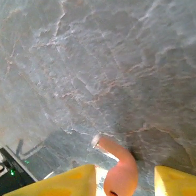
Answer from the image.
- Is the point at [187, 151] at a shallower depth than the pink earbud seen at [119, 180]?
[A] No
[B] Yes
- B
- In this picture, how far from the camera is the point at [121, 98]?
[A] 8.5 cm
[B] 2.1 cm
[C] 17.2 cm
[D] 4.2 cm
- A
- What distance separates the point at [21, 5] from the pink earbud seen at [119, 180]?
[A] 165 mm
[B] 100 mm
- B
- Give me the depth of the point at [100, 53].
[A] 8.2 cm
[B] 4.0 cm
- A
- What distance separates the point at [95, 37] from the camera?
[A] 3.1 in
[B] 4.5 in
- A
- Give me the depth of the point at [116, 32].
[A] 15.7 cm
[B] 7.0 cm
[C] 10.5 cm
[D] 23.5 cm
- B
